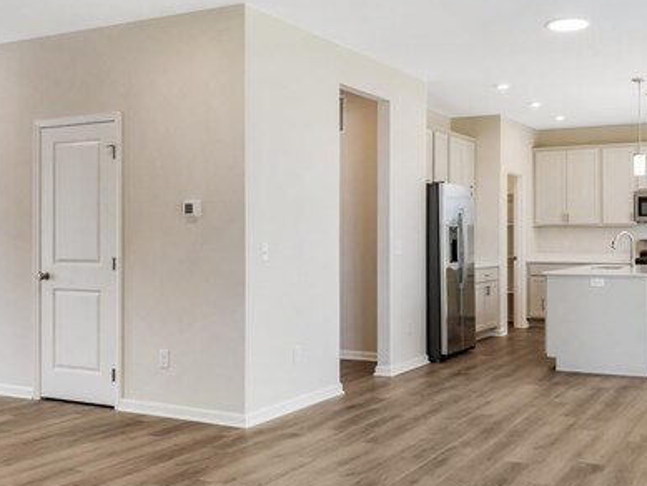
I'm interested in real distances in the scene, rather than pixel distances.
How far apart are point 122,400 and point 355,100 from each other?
3.56 m

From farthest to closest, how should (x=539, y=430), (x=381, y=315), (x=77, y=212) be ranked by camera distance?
(x=381, y=315) > (x=77, y=212) > (x=539, y=430)

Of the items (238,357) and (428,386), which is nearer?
(238,357)

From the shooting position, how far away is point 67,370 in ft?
18.2

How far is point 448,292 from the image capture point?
23.8 ft

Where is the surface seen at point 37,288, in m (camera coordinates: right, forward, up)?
(-2.07, 5.70, -0.33)

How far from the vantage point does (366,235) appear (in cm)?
727

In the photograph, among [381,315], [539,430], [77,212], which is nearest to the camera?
[539,430]

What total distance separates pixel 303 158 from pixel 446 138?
3.17 metres

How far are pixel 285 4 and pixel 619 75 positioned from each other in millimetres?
3500

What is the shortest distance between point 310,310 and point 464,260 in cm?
261

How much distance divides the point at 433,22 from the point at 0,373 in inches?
161

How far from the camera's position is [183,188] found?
504 cm

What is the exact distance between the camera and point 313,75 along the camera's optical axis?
18.0ft

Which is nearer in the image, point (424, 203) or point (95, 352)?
point (95, 352)

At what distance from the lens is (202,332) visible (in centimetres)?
495

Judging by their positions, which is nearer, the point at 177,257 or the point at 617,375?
the point at 177,257

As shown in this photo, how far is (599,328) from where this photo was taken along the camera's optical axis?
645 centimetres

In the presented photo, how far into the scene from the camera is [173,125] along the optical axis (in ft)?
16.7

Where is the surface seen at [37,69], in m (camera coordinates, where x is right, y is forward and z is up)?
(-2.08, 5.71, 1.27)

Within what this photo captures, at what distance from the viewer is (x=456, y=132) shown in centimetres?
921

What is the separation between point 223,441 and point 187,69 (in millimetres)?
2363

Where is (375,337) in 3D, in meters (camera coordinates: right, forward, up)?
(0.49, 7.30, -0.89)
